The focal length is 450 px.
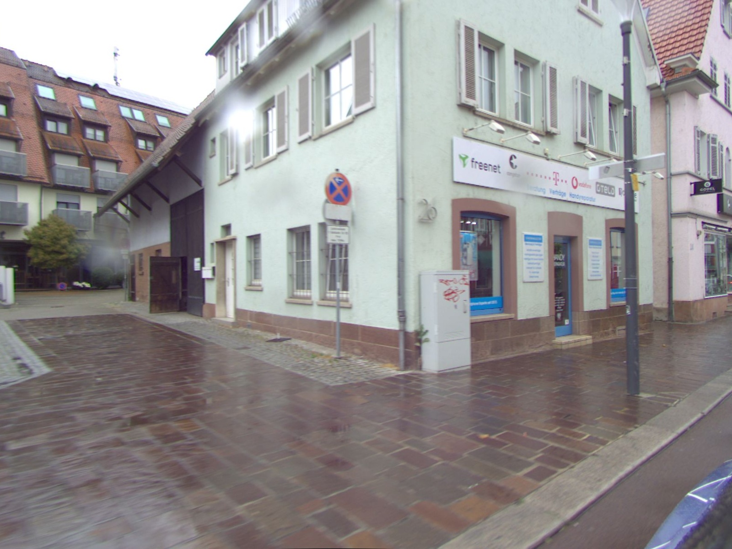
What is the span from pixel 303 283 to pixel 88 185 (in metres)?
26.5

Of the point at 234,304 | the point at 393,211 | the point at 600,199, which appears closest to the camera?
the point at 393,211

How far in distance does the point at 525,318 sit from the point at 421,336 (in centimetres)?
279

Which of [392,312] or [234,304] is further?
[234,304]

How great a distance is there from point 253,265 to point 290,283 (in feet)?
6.94

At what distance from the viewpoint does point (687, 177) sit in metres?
14.8

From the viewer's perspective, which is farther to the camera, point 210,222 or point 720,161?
point 720,161

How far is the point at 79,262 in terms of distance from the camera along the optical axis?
3057cm

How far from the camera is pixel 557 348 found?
29.7 feet

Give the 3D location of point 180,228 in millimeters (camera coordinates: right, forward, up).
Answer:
(-6738, 16068, 1592)

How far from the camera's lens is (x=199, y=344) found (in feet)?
29.4

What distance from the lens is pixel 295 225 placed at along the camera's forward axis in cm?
962

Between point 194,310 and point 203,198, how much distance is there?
3.64 metres

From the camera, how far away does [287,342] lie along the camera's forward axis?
29.3 ft

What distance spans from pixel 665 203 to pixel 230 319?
14.1m

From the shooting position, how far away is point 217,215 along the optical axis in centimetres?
1312

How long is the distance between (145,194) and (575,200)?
17869 mm

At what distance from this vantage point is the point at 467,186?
764 centimetres

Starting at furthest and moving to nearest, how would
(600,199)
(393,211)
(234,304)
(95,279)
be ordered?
(95,279) > (234,304) > (600,199) > (393,211)

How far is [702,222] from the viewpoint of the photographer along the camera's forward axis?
1535 centimetres

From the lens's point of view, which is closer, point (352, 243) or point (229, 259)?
point (352, 243)

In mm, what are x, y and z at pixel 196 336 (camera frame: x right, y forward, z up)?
(-3817, 10053, -1337)

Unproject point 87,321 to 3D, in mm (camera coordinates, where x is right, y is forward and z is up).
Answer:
(-8291, 13037, -1362)
